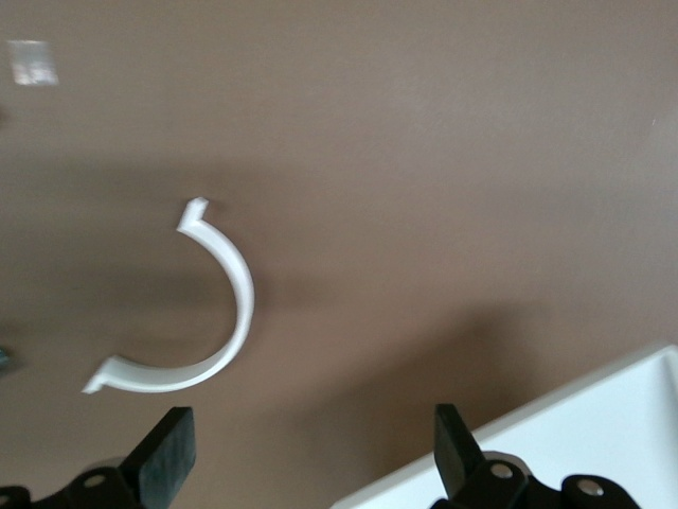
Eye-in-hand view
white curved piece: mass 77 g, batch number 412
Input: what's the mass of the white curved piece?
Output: its mass is 77 g.
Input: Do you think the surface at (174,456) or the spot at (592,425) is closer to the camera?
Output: the surface at (174,456)
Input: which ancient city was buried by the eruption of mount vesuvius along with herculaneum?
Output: pompeii
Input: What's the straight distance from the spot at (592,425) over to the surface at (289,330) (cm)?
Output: 24.7 cm
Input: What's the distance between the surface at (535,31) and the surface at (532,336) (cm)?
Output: 28.1 cm
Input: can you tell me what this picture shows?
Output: a robot gripper's black fingers are over a brown surface with a white curved piece on it, a small shiny square near the top left and part of a white box-like object at the lower right.
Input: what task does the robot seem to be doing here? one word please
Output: grasping
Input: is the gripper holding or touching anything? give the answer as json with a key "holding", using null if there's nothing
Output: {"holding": null}
